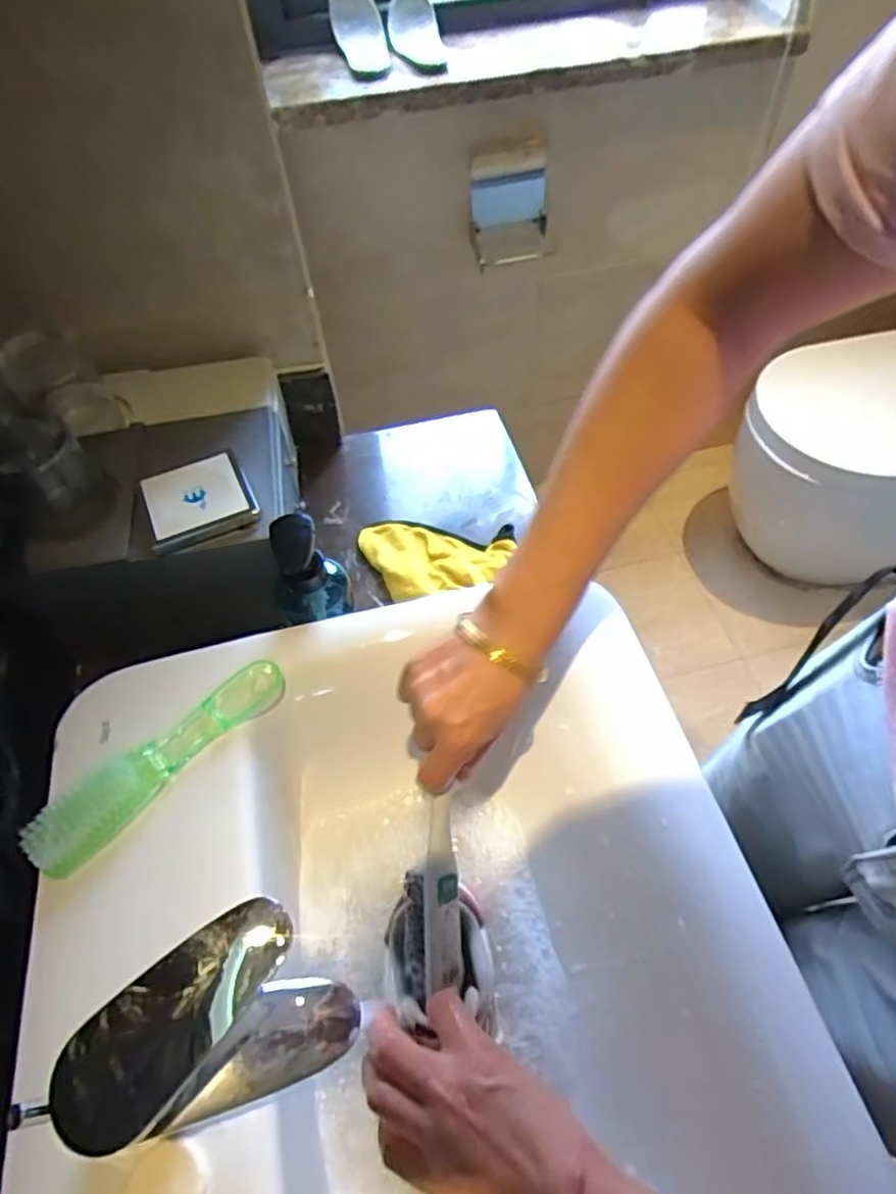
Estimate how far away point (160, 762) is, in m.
0.423
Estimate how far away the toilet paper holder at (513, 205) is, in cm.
100.9
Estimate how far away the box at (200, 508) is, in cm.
53.3
